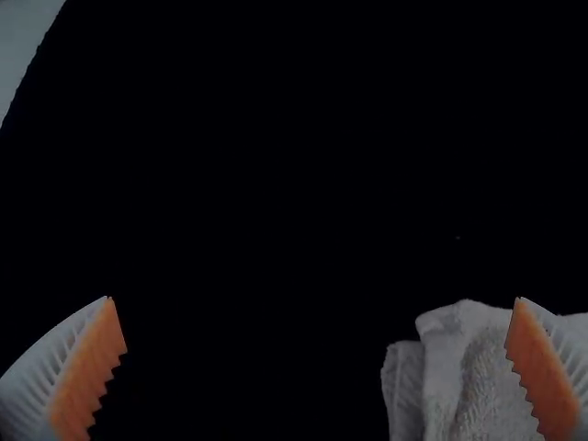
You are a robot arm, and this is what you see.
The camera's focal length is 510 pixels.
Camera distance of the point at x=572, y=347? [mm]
Around 91 mm.
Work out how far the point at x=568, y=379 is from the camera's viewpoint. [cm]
Depth: 8.4 cm.
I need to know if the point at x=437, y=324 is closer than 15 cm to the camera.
No
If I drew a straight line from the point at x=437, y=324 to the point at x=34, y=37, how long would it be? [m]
I get 0.470 m.
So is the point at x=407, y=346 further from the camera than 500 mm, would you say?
No
